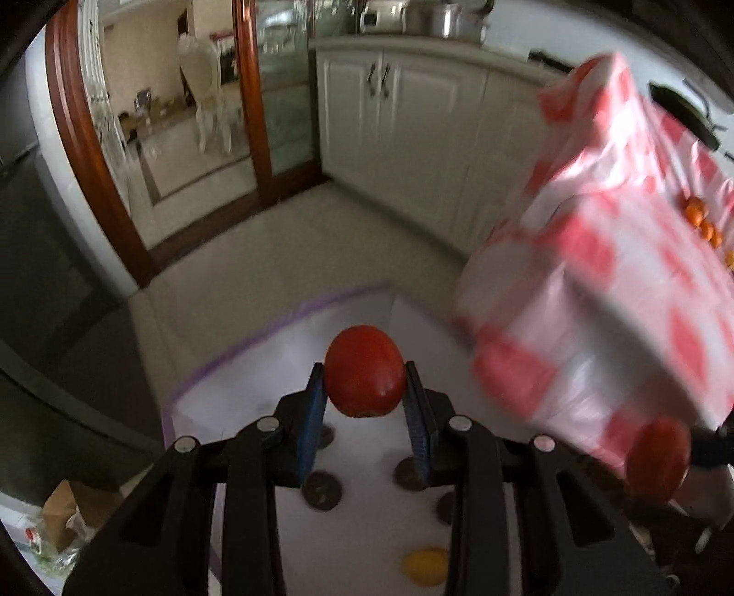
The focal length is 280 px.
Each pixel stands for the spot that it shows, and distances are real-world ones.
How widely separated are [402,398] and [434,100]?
88.4 centimetres

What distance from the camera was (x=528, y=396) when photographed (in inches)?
5.23

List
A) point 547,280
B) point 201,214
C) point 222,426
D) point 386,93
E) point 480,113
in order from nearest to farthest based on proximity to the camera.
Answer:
point 547,280, point 222,426, point 480,113, point 386,93, point 201,214

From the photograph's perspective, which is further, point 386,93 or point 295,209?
point 295,209

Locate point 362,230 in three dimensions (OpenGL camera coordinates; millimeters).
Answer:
(-19, 308, -1191)

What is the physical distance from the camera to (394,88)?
0.746 metres

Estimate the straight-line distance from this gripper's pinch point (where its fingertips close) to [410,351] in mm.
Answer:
178

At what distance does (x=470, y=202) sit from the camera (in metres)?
0.829

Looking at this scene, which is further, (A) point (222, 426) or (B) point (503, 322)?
(A) point (222, 426)

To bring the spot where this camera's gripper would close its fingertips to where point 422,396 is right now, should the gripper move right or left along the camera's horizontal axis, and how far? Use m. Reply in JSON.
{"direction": "right", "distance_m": 0.020}

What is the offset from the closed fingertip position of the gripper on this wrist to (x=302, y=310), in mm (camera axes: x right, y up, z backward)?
(-57, 27, -119)

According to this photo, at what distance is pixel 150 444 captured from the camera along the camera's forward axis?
59.5 cm

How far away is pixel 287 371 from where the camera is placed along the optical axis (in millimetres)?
281

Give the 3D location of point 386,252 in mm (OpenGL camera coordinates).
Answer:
(76, 195, -1103)

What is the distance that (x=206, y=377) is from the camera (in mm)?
213

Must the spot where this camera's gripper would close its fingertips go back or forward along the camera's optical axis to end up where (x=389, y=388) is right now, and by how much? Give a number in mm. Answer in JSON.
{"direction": "back", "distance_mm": 27}

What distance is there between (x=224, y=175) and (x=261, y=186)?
0.498 meters

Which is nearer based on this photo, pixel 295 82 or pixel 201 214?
pixel 295 82

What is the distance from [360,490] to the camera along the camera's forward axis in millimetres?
245

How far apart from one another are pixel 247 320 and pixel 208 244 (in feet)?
1.755

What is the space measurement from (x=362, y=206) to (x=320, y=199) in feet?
0.743

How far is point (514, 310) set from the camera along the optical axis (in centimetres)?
14.2

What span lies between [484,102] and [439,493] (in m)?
0.846

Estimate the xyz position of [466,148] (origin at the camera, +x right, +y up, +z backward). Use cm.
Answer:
(29.6, 45.7, -71.6)

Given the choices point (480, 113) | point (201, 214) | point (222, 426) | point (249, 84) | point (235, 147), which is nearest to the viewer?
point (222, 426)

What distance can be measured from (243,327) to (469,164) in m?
0.890

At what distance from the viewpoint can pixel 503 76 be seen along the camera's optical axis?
1.579ft
